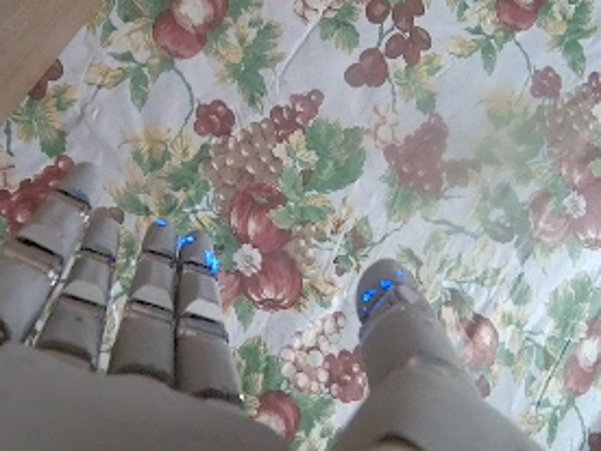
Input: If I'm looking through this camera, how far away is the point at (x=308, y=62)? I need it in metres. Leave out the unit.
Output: 0.566
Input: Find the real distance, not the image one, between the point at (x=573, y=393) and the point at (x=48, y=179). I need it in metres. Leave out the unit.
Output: 0.649
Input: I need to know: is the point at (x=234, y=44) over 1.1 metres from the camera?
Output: No
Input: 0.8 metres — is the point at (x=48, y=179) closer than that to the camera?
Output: Yes
